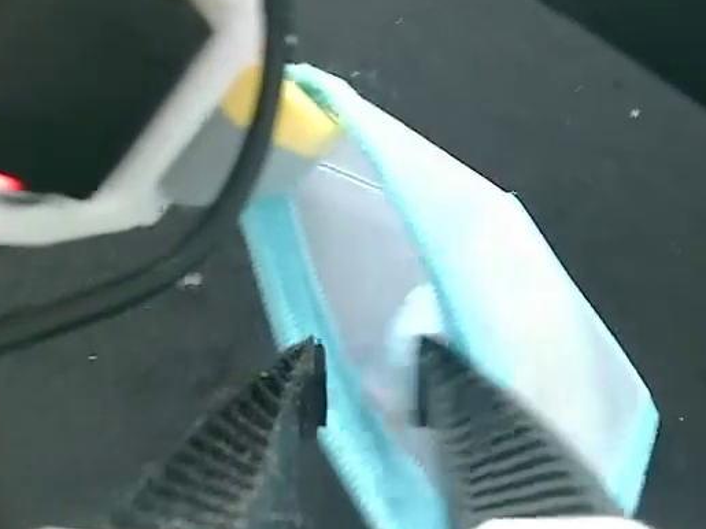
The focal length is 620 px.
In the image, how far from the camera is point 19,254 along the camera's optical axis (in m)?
0.293

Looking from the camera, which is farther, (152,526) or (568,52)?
(568,52)

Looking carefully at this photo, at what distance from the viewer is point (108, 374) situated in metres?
0.263

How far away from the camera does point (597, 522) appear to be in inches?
3.11

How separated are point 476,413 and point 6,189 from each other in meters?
0.078

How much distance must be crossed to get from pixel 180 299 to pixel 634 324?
0.712ft

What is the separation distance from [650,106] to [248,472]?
400 millimetres

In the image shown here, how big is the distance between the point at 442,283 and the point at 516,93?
1.024 ft

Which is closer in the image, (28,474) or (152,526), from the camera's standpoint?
(152,526)

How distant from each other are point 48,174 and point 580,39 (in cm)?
43.7

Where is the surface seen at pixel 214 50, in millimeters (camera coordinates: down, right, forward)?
(-31, -20, 91)

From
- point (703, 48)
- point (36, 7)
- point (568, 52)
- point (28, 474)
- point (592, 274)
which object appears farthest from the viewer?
point (703, 48)

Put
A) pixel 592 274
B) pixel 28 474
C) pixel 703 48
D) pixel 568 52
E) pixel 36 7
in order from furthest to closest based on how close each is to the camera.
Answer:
pixel 703 48
pixel 568 52
pixel 592 274
pixel 28 474
pixel 36 7

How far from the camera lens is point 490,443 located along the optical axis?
0.315ft

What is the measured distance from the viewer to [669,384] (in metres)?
0.283

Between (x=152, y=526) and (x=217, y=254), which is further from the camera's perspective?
(x=217, y=254)

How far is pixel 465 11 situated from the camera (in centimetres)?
45.0

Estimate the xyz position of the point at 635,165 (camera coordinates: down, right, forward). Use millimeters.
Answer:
(-60, 171, 369)

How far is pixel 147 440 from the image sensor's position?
0.248 metres

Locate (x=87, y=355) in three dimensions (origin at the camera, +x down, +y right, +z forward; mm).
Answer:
(38, -112, 267)

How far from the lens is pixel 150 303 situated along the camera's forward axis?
0.929ft

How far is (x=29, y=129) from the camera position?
8.4 cm
